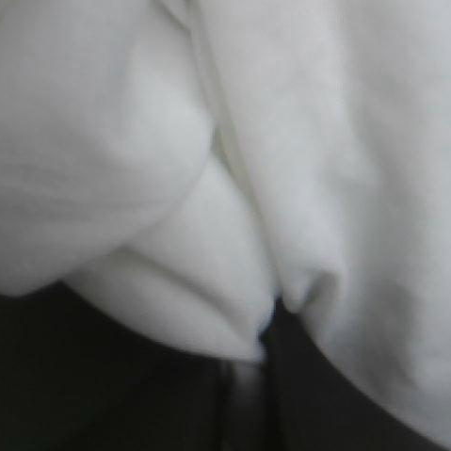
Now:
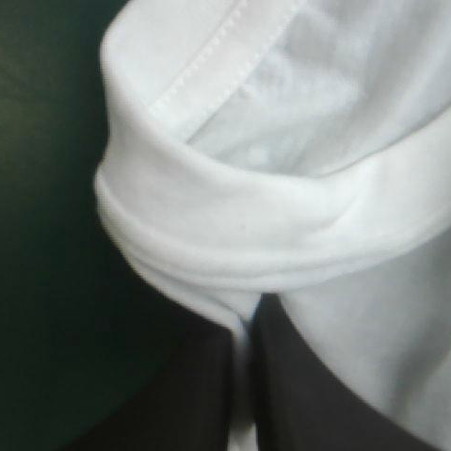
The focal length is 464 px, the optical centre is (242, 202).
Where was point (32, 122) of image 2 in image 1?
out of view
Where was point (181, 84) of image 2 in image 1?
out of view
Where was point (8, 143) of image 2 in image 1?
out of view
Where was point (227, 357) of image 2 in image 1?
on the gripper
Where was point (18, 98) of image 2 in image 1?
out of view
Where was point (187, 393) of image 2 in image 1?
on the gripper
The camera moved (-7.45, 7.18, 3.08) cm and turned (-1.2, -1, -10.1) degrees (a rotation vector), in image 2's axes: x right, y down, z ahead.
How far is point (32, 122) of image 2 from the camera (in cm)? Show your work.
Match in image 1: out of view, so can't triangulate
Estimated depth ≈ 9.4 cm
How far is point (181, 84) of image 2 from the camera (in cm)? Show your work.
Match in image 1: out of view, so can't triangulate
Estimated depth ≈ 9.6 cm
